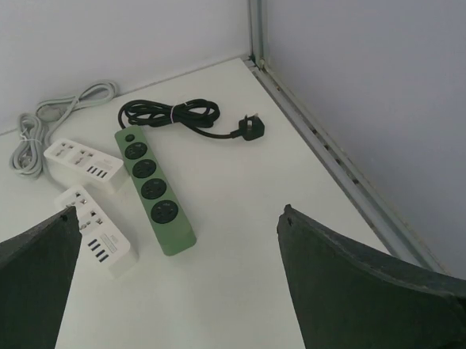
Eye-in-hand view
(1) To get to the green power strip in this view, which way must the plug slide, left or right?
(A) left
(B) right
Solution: A
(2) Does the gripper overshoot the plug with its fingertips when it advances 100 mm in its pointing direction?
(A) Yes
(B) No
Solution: B
